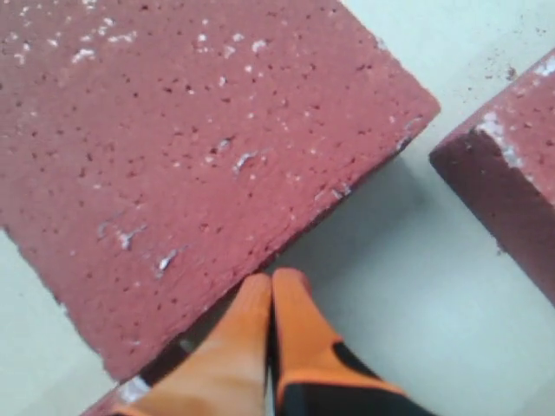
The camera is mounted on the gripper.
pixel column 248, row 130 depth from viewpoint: 123 millimeters
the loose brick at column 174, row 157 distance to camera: 121 millimeters
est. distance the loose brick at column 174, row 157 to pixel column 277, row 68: 40 millimeters
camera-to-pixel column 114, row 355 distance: 110 millimeters
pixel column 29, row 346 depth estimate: 169 millimeters
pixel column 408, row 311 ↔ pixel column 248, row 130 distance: 99 millimeters
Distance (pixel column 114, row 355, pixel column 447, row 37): 172 millimeters
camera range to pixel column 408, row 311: 168 millimeters
